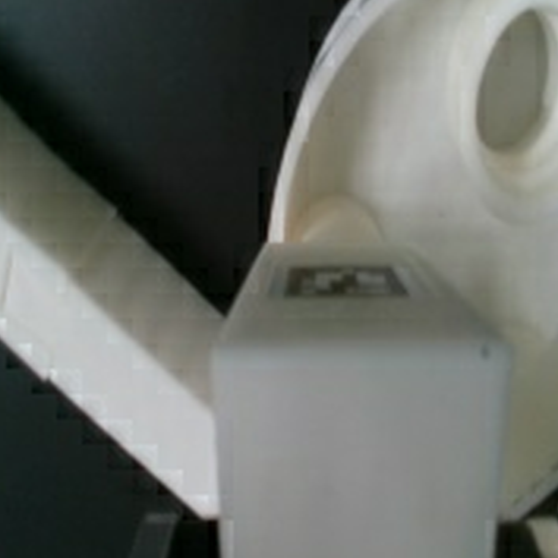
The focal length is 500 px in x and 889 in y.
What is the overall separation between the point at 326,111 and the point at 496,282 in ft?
0.197

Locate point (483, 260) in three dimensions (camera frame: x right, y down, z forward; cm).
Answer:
(6.2, -0.3, 14.7)

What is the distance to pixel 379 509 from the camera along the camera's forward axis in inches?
2.54

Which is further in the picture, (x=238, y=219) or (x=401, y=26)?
(x=238, y=219)

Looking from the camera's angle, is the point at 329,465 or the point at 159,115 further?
the point at 159,115

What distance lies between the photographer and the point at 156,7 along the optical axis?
0.154 m

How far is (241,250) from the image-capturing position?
0.551 ft

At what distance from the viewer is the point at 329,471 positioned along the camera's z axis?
0.064 m

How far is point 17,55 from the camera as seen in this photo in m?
0.164

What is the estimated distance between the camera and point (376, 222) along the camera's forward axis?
150mm

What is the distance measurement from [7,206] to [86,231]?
21 millimetres

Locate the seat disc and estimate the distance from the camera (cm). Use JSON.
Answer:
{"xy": [398, 137], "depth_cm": 14.3}

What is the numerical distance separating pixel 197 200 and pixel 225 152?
14 mm

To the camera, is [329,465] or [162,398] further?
[162,398]

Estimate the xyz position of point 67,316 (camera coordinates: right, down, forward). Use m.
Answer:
(-0.060, 0.006, 0.147)

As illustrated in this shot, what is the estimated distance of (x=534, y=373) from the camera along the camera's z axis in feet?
0.425

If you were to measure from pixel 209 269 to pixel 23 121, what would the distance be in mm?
65

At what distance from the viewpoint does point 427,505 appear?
64 millimetres
